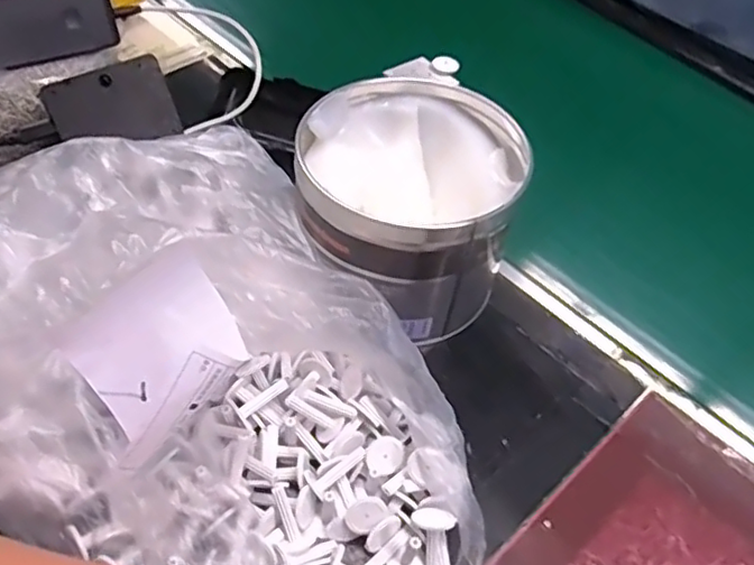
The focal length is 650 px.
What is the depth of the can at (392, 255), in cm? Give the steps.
Edges: (413, 78), (415, 343)
Real size ≈ 15.9 cm
Size in the image = √((415 - 413)² + (343 - 78)²) = 265 px
Distance = focal length · real size / size in the image = 650 · 15.9 / 265 = 39.0 cm
